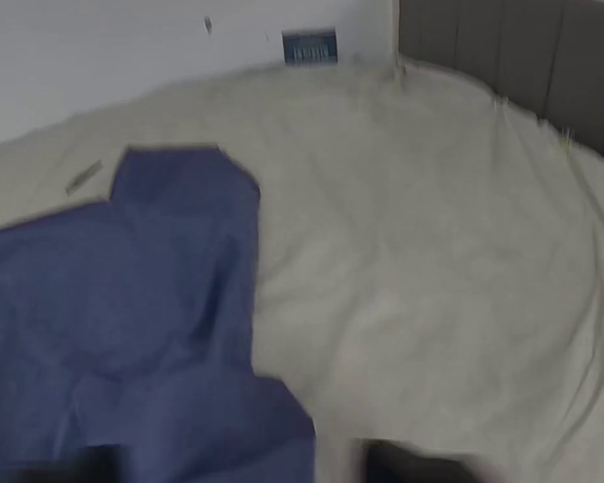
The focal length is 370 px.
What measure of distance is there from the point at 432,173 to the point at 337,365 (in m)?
0.317

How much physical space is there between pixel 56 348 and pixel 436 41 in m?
1.037

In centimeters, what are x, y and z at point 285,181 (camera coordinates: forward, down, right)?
(47.1, -7.7, -2.0)

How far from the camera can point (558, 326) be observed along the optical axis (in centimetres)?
28.1

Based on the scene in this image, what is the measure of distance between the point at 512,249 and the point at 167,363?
1.164 ft

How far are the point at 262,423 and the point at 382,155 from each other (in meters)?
0.416

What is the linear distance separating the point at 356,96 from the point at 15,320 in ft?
2.362

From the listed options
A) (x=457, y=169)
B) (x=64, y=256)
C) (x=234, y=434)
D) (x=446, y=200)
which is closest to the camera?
(x=234, y=434)

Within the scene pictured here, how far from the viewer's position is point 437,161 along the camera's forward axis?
1.650ft

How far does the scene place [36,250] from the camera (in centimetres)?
36.7

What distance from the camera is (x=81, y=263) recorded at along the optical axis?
34.6 centimetres

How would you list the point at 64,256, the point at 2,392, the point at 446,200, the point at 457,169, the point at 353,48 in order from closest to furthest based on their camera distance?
the point at 2,392
the point at 64,256
the point at 446,200
the point at 457,169
the point at 353,48

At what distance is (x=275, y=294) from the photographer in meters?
0.321

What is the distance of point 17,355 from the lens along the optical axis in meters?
0.255

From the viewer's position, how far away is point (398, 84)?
0.802 m

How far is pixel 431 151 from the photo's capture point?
1.739 feet

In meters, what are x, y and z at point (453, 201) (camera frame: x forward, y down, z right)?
(0.428, -0.051, 0.185)

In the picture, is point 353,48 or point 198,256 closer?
point 198,256

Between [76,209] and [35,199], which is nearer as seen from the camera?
[76,209]

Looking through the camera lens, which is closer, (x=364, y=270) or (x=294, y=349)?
(x=294, y=349)

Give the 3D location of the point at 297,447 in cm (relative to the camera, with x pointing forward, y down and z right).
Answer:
(19.6, 12.2, 0.0)

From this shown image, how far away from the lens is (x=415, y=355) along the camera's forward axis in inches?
10.67

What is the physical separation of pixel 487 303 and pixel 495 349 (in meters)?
0.049
